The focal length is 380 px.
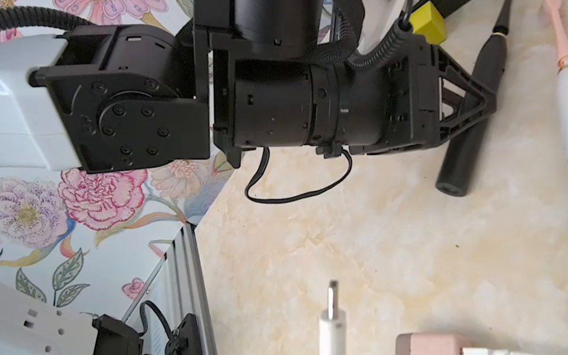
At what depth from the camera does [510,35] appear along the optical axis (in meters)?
0.31

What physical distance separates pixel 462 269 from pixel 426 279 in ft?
0.10

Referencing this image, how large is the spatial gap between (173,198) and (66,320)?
336 millimetres

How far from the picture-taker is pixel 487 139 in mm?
288

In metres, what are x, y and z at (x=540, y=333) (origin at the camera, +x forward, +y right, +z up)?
(0.201, 0.153, -0.086)

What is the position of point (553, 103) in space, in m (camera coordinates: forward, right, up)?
(0.256, 0.196, 0.050)

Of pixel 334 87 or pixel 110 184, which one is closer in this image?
pixel 334 87

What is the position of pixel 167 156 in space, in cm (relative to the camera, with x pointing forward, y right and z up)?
(20.6, -5.8, 0.9)

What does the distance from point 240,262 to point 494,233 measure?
0.34m

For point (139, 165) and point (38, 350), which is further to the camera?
point (38, 350)

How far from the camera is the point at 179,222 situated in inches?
29.06

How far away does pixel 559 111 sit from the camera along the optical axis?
0.819ft

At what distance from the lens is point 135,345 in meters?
0.44

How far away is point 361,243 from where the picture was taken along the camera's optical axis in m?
0.35

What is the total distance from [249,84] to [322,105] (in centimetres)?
4.4

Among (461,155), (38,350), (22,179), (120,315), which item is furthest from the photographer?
(120,315)

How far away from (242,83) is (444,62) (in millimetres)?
136

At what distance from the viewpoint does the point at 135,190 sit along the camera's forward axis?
27.20 inches

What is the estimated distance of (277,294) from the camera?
1.379ft

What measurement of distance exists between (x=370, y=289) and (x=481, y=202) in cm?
11.6

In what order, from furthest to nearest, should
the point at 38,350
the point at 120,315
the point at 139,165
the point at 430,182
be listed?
the point at 120,315
the point at 38,350
the point at 430,182
the point at 139,165

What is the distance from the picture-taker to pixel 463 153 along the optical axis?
0.28 meters
